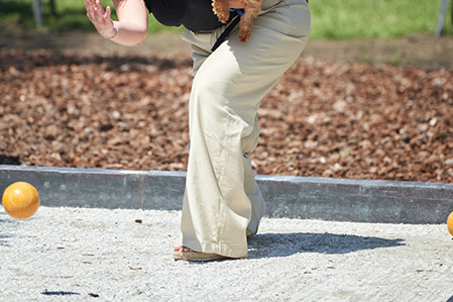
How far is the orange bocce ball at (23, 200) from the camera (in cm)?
864.1
